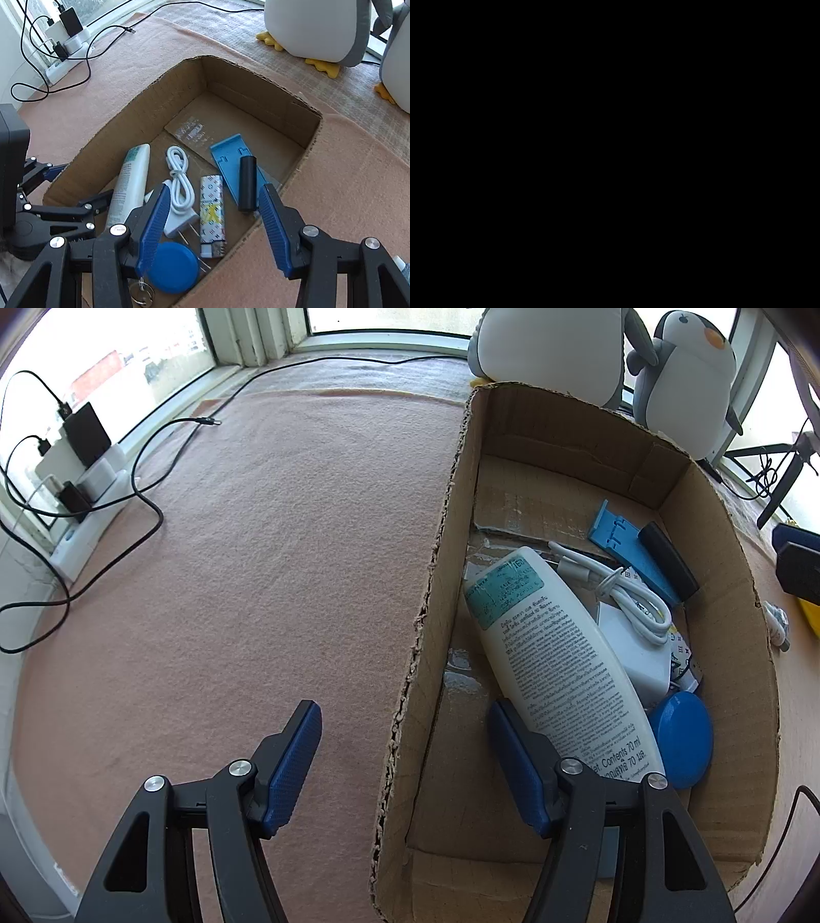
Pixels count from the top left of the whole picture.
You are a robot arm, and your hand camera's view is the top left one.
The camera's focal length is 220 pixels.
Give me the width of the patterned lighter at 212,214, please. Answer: 2.3 cm
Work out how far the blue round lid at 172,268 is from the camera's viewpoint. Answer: 16.1 cm
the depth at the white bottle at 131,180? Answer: 19.3 cm
